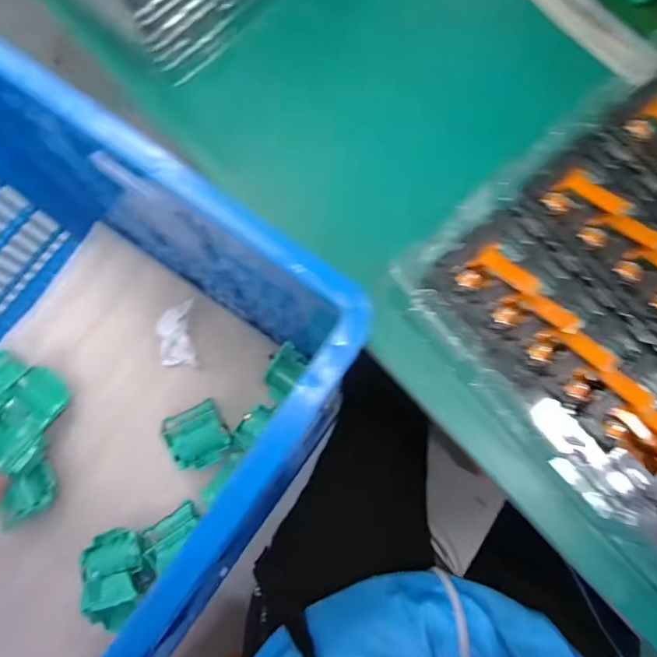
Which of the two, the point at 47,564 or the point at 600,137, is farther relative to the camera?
the point at 47,564

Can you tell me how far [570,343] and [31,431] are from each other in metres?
0.65

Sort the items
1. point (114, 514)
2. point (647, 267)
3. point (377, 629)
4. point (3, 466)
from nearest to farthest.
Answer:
point (647, 267), point (377, 629), point (3, 466), point (114, 514)

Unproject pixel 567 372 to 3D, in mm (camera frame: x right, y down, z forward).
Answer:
(156, 30, 309)

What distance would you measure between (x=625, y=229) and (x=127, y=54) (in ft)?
1.33

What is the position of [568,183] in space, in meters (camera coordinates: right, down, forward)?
(0.169, -0.101, 0.341)

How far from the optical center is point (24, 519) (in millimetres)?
634

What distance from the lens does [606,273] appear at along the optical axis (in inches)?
12.62

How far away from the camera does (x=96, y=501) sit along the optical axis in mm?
688

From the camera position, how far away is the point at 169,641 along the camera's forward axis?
601mm

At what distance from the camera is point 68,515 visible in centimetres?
66.7

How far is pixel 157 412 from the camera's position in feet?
2.41

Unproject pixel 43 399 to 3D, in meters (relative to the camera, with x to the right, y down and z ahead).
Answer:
(-0.381, 0.099, 0.663)

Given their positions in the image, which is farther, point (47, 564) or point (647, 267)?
point (47, 564)

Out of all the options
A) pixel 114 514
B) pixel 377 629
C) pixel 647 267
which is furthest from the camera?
pixel 114 514

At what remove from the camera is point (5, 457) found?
0.63 meters

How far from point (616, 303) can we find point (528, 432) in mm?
104

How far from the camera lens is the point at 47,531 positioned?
2.131ft

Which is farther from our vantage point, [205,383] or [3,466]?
[205,383]

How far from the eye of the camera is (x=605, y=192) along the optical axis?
0.33 metres

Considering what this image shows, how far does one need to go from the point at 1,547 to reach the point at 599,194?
76.8 centimetres

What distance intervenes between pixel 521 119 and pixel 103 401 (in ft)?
2.09

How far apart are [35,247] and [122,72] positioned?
1.130 ft
